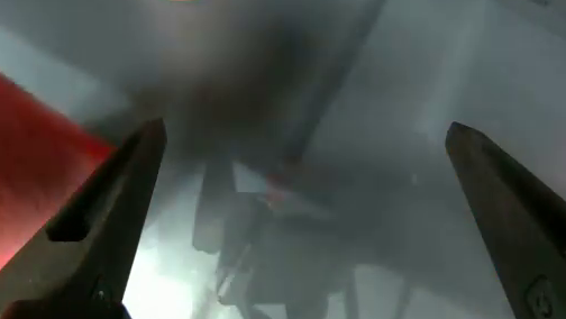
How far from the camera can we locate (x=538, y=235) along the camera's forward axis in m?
0.080

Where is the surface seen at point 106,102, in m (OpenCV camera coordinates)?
(-0.098, -0.031, 0.202)

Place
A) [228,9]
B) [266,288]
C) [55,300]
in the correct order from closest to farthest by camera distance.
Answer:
[55,300]
[266,288]
[228,9]

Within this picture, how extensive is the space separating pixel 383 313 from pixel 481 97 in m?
0.141

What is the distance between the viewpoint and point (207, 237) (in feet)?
0.610

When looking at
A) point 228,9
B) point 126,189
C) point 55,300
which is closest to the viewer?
point 55,300

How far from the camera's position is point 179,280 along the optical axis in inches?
7.07

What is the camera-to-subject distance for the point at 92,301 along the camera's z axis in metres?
0.074

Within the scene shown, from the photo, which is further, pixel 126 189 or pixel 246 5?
pixel 246 5

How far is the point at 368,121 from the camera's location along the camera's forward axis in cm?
21.3

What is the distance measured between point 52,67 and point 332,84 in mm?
162

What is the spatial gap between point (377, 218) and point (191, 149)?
0.348ft

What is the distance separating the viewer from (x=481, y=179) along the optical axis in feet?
0.339

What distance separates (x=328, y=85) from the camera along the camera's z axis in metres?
0.217

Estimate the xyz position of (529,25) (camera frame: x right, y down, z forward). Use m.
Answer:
(0.155, -0.084, 0.226)

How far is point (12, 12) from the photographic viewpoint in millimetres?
216

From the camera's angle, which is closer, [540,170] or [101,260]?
[101,260]

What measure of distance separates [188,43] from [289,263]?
0.456 ft

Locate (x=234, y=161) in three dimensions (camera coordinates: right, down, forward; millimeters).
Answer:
(-26, 1, 199)

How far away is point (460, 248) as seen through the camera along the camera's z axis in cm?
19.8

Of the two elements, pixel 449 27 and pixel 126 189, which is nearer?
pixel 126 189

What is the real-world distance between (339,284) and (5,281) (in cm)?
14.8

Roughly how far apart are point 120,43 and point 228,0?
0.231ft
